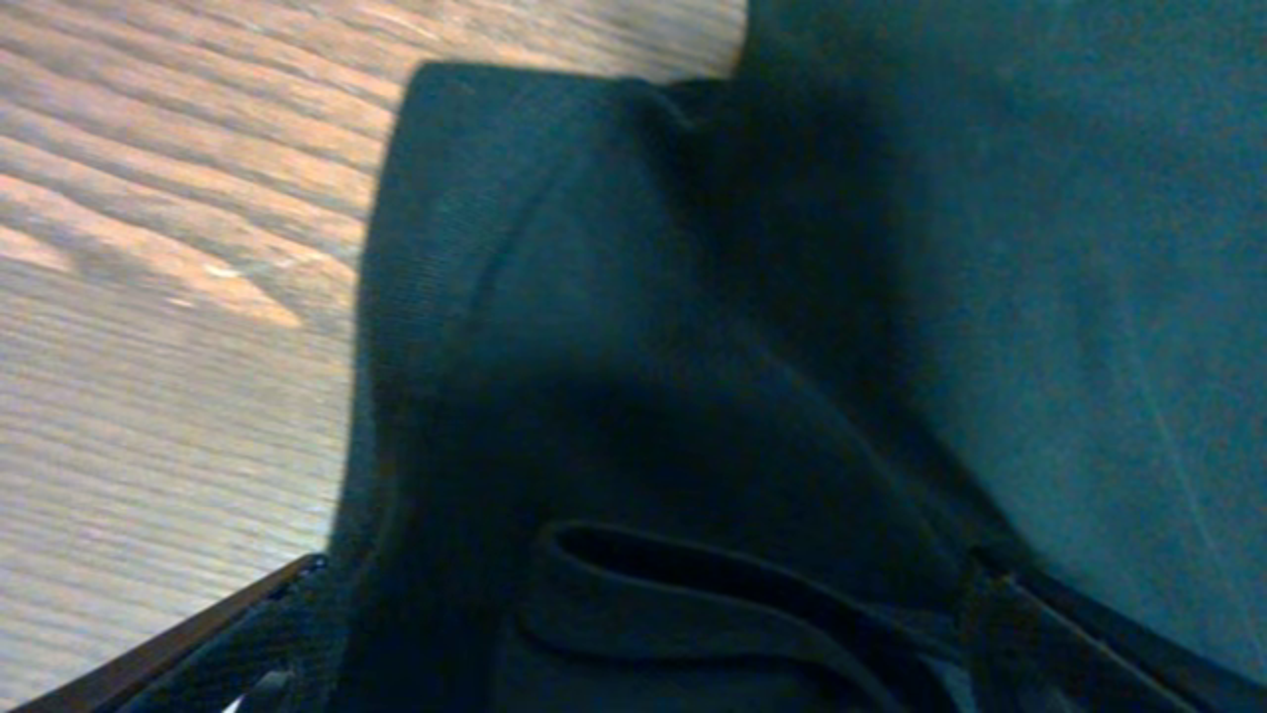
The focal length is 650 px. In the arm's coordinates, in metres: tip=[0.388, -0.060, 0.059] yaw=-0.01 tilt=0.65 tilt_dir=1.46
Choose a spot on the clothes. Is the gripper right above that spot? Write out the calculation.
Clothes: pixel (654, 357)
Going straight down, the gripper lands at: (611, 542)
Error right in the picture ≈ 0.011 m
Error up in the picture ≈ 0.048 m
Picture right, in the arm's axes = (cos(yaw), sin(yaw)) = (cos(-0.01), sin(-0.01)) = (1.000, -0.010)
Picture up, in the arm's axes = (-sin(yaw), cos(yaw)) = (0.010, 1.000)
Move = error right × picture right + error up × picture up = 0.011 × (1.000, -0.010) + 0.048 × (0.010, 1.000) = (0.011, 0.048) m
Goal = tip + move = (0.388, -0.060) + (0.011, 0.048) = (0.399, -0.012) m
Length of the move = √(0.011² + 0.048²) = 0.049 m
Lined up (within 0.02 m)? 0.049 ≥ 0.02, so no
